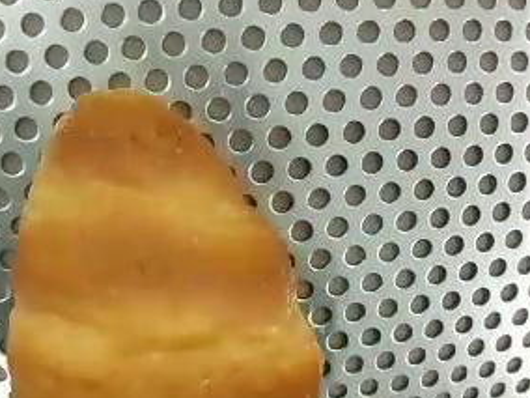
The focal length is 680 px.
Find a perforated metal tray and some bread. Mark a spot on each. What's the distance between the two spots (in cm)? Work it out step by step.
Perforated metal tray: pixel (456, 28), depth ≈ 13.2 cm
Bread: pixel (165, 355), depth ≈ 9.5 cm
Gap in the image plane ≈ 8.8 cm
Depth gap = 13.2 − 9.5 = 3.7 cm
Distance = √(gap in the image plane² + depth gap²) = √(8.8² + 3.7²) = 9.5 cm
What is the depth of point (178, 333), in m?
0.10
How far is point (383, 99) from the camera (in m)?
0.14
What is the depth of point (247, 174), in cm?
14.1
